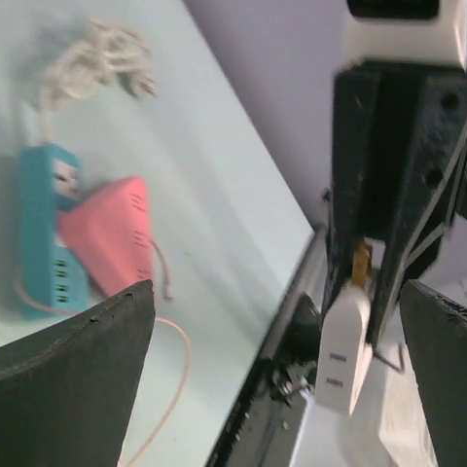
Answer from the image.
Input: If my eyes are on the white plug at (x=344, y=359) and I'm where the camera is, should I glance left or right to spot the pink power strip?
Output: Left
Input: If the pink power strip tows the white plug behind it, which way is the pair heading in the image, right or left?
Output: Left
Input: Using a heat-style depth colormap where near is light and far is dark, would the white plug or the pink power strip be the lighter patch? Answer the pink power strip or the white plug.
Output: The white plug
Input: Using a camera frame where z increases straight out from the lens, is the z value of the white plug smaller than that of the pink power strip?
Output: Yes
